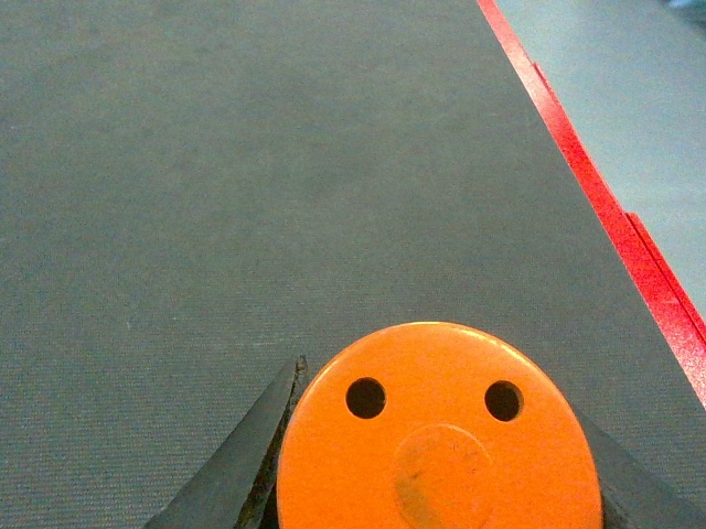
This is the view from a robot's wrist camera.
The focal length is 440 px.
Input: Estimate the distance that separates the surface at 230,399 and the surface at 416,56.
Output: 0.472 m.
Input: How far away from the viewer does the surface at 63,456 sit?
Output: 0.226 m.
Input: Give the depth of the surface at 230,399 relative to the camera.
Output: 0.249 m.
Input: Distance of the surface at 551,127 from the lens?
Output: 0.459 m.
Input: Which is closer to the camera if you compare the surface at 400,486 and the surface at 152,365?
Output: The surface at 400,486.
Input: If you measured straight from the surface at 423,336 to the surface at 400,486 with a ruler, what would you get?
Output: 0.022 m.
